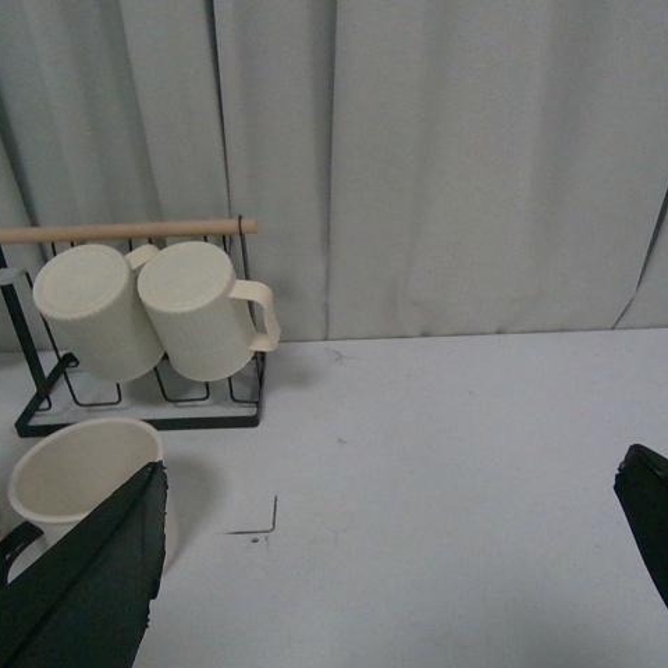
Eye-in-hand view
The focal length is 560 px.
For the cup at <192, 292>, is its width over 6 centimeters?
Yes.

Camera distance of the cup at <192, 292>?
41.3 centimeters.

